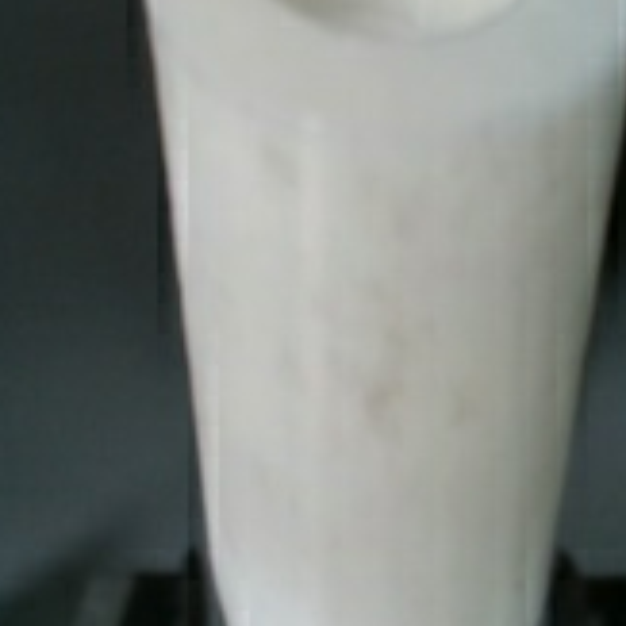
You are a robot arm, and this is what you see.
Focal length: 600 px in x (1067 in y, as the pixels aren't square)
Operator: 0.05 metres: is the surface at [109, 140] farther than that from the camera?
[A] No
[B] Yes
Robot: B
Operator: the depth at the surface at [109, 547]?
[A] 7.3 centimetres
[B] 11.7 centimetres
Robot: B
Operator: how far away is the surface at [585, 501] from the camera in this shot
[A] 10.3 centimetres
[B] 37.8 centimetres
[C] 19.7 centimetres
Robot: A
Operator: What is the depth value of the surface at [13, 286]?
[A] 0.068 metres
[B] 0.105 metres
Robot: B
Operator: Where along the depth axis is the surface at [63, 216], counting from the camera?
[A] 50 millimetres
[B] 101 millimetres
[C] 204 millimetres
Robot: B
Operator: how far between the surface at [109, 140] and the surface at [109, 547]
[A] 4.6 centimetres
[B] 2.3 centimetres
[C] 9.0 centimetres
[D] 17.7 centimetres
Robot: A
